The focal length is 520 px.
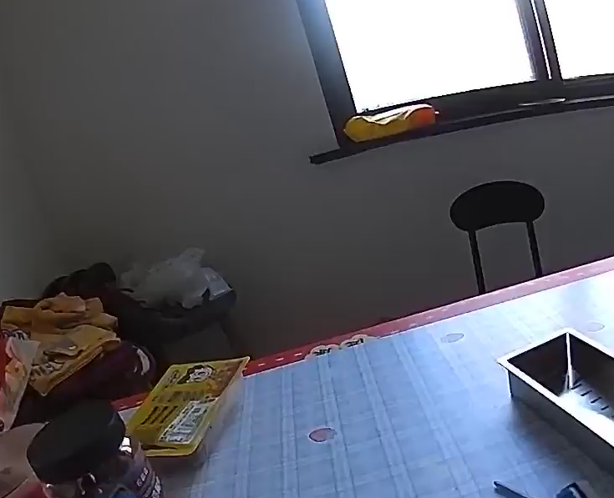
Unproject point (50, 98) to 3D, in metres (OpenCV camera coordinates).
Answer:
(-0.729, -0.460, 1.306)

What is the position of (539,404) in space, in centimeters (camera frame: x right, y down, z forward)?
(21.7, 14.0, 43.0)

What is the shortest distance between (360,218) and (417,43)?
57.7 cm

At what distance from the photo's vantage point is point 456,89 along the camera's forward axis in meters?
1.500

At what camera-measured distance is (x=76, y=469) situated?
354mm

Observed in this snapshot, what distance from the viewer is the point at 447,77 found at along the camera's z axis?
4.882 feet

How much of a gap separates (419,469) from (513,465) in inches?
3.35

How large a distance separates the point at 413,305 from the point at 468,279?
181mm

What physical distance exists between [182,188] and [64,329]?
1.724 feet

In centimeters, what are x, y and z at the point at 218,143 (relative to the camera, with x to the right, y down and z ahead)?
(-24.0, -29.2, 136.9)

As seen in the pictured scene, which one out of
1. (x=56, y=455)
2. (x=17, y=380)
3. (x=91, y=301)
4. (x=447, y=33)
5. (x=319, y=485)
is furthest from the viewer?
(x=447, y=33)

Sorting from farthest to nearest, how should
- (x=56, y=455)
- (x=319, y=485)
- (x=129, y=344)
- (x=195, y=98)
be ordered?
(x=195, y=98) → (x=129, y=344) → (x=319, y=485) → (x=56, y=455)

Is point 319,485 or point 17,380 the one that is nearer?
point 319,485

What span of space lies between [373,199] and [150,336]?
696 millimetres

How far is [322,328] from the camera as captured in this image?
147.2 centimetres

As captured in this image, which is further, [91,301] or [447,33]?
[447,33]

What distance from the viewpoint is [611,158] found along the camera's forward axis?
141.9 cm

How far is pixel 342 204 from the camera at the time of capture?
55.59 inches

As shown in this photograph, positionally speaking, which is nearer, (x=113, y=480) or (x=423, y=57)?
(x=113, y=480)

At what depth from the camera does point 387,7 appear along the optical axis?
142.3 centimetres

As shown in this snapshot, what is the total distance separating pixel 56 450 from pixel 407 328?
1.605 feet

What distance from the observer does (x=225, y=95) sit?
1349 millimetres

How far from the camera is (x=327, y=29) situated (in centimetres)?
137.7
